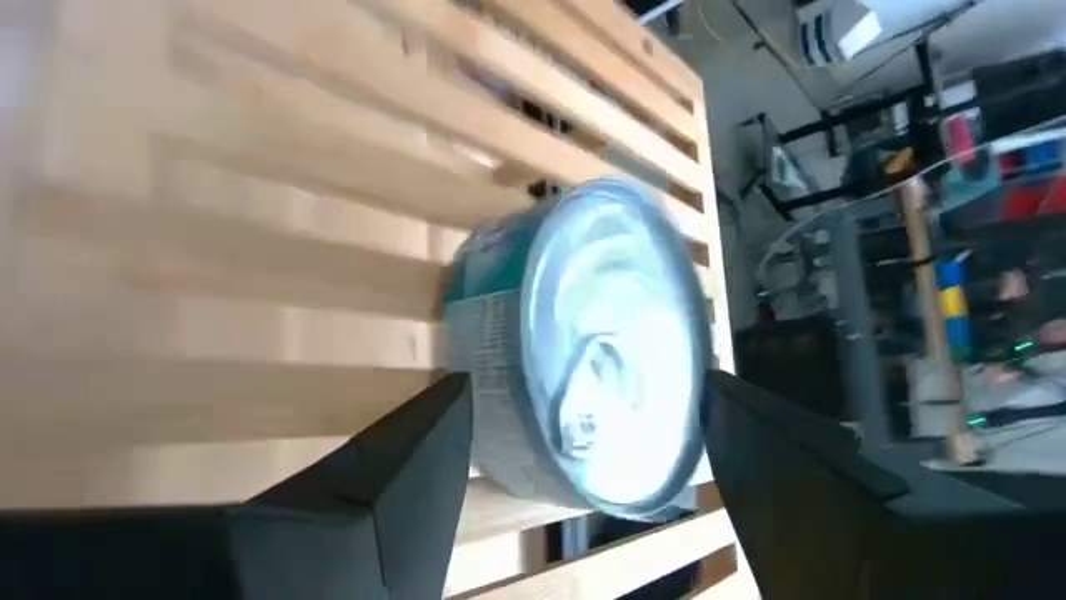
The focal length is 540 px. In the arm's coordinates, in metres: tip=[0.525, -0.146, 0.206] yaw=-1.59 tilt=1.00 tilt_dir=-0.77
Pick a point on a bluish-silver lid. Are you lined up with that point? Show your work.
Bluish-silver lid: at (587, 370)
Going straight down, the gripper lands at: (560, 397)
Offset right in the picture ≈ 0.008 m
Offset up in the picture ≈ 0.006 m
Picture right, in the arm's axes = (cos(yaw), sin(yaw)) = (cos(-1.59), sin(-1.59)) = (-0.019, -1.000)
Picture up, in the arm's axes = (-sin(yaw), cos(yaw)) = (1.000, -0.019)
Move = offset right * picture right + offset up * picture up = 0.008 * (-0.019, -1.000) + 0.006 * (1.000, -0.019) = (0.006, -0.008) m
New position = tip + move = (0.525, -0.146) + (0.006, -0.008) = (0.531, -0.154) m
Distance to move = sqrt(0.006^2 + (-0.008)^2) = 0.010 m
Lined up (within 0.02 m)? 0.010 < 0.02, so yes
